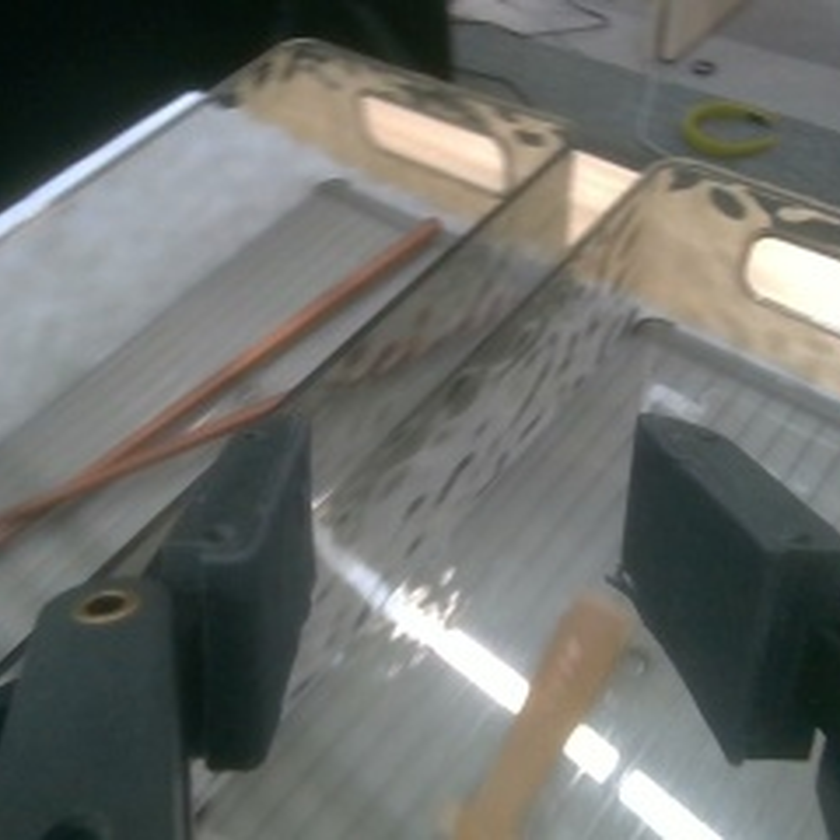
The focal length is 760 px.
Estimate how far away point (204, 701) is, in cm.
7.1
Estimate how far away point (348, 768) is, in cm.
22.6
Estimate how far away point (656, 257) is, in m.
0.289
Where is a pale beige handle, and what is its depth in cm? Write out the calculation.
Position in the image: (596, 624)
Edge pixels: (520, 712), (569, 738)
Span in the image = √((569 − 520)² + (738 − 712)²) = 55 px
Actual span ≈ 1.7 cm
Depth = focal length × actual span / span in the image = 760 × 1.7 / 55 = 23.5 cm
